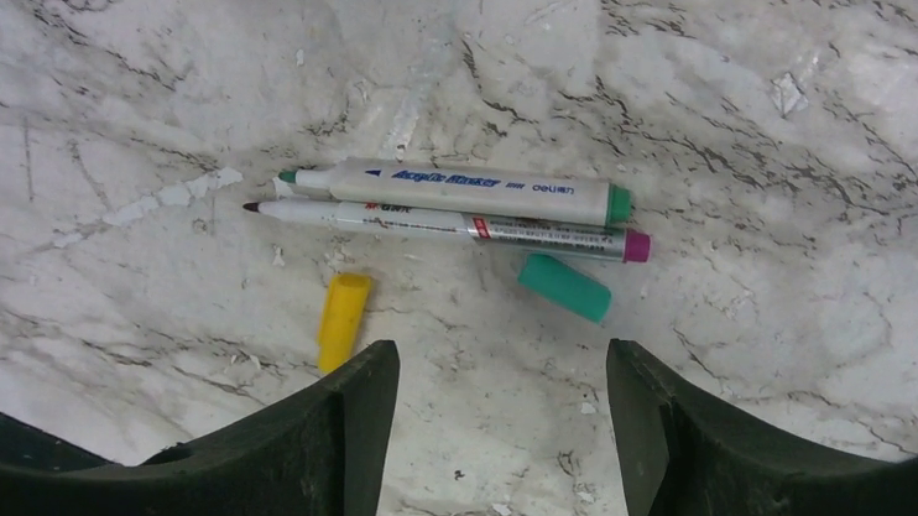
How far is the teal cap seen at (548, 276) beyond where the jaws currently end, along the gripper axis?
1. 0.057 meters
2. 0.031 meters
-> 2. 0.031 meters
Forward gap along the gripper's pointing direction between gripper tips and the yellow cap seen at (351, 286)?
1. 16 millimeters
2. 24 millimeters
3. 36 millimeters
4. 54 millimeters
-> 3. 36 millimeters
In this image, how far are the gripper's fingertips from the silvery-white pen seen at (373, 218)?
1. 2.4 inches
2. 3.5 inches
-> 1. 2.4 inches
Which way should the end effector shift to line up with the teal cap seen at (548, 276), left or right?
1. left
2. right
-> 2. right
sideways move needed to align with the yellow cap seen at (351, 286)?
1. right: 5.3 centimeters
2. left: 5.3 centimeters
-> 2. left: 5.3 centimeters
